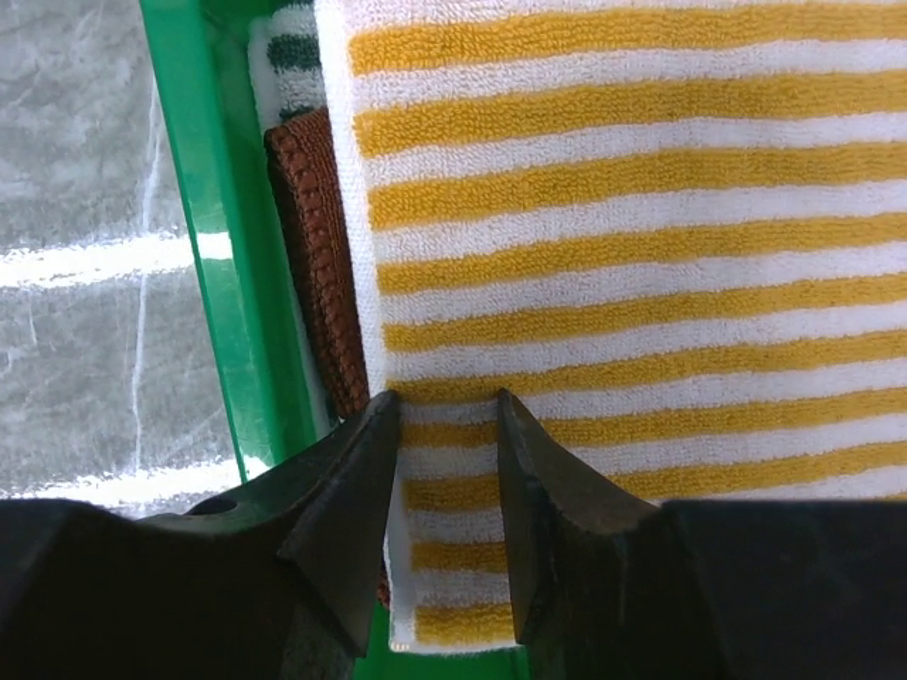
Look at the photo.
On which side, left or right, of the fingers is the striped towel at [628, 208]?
Right, no doubt.

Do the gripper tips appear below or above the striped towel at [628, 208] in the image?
The gripper tips appear below the striped towel at [628, 208] in the image.

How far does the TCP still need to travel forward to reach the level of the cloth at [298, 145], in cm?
About 4.0 cm.

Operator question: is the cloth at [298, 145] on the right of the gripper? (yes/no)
no

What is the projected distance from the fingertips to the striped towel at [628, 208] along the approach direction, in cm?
It's 3.2 cm.

